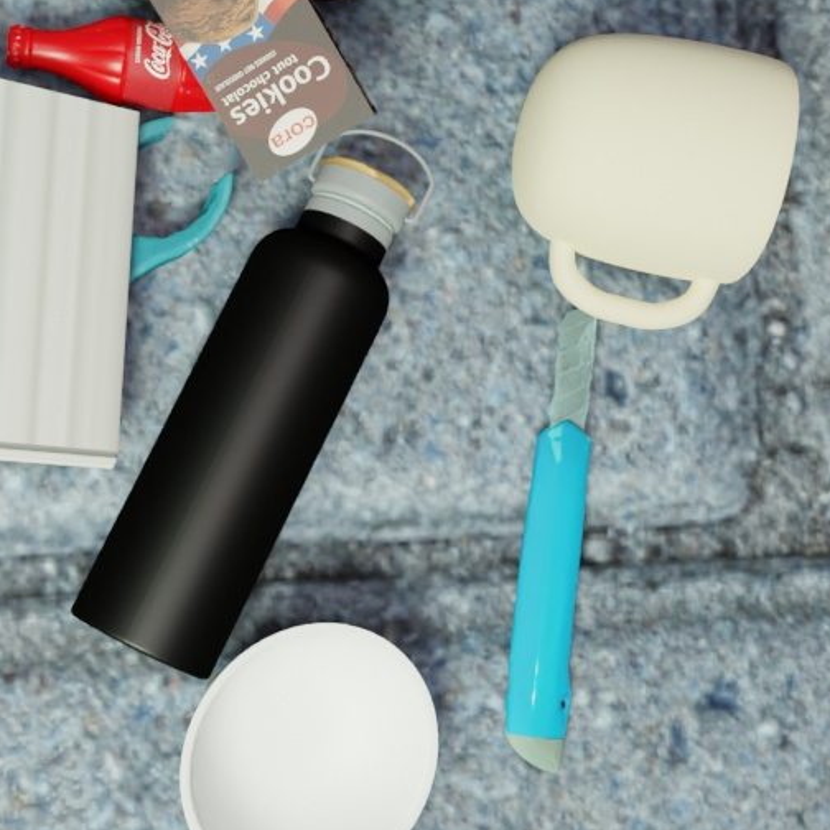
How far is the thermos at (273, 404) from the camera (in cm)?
60.8
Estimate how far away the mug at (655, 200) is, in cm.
62.9
